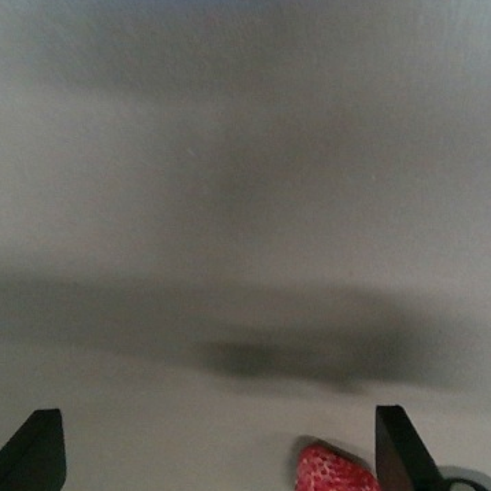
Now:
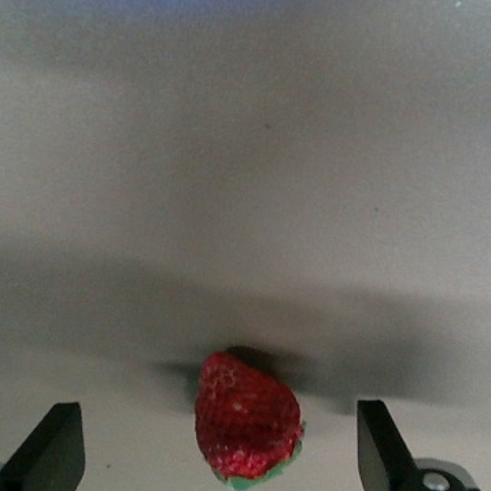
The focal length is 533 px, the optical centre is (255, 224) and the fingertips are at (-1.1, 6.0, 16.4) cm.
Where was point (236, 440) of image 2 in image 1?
out of view
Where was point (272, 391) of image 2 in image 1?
[356, 473]
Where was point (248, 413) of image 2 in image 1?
out of view
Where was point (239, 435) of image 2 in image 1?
out of view
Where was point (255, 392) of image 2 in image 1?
[345, 477]
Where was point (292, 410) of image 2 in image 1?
[372, 487]
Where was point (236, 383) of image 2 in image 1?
[330, 473]
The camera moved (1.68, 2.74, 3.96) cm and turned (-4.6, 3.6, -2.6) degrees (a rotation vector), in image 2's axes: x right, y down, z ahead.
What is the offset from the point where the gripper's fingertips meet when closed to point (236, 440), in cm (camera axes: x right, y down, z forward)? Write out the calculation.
In image 1: out of view, so can't triangulate
Estimated depth ≈ 14.6 cm
Right of the camera = (x - centre x) * depth / focal length = (236 - 255) * 14.6 / 533 = -0.5 cm
Down from the camera = (y - centre y) * depth / focal length = (440 - 224) * 14.6 / 533 = 5.9 cm
From the fingertips = (right, down, depth) - fingertips = (-0.5, 5.9, 14.6) - (-1.1, 6.0, 16.4) = (0.6, -0.1, -1.8) cm
Between the fingers? yes
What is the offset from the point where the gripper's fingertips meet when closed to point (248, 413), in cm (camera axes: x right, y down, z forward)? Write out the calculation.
In image 1: out of view, so can't triangulate
Estimated depth ≈ 14.7 cm
Right of the camera = (x - centre x) * depth / focal length = (248 - 255) * 14.7 / 533 = -0.2 cm
Down from the camera = (y - centre y) * depth / focal length = (413 - 224) * 14.7 / 533 = 5.2 cm
From the fingertips = (right, down, depth) - fingertips = (-0.2, 5.2, 14.7) - (-1.1, 6.0, 16.4) = (0.9, -0.8, -1.7) cm
Between the fingers? yes
